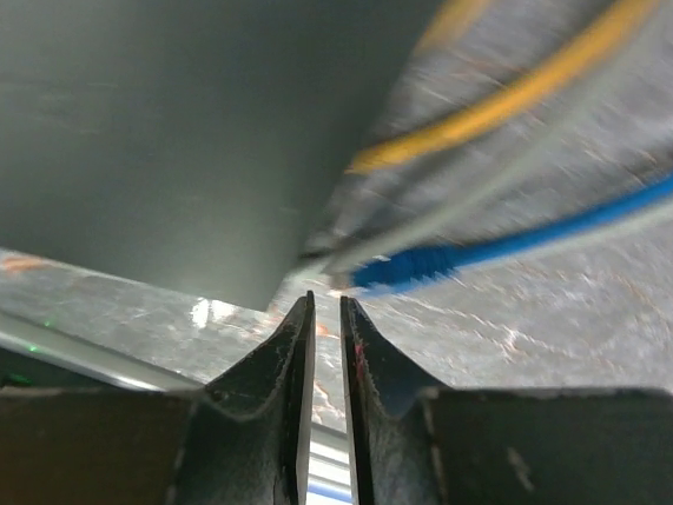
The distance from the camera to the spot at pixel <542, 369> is 22 centimeters.
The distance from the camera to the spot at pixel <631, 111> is 13 centimeters.
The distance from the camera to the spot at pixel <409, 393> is 7 centimeters.
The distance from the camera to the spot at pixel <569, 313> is 19 centimeters.
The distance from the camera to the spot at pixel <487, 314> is 19 centimeters.
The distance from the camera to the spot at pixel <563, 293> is 18 centimeters.
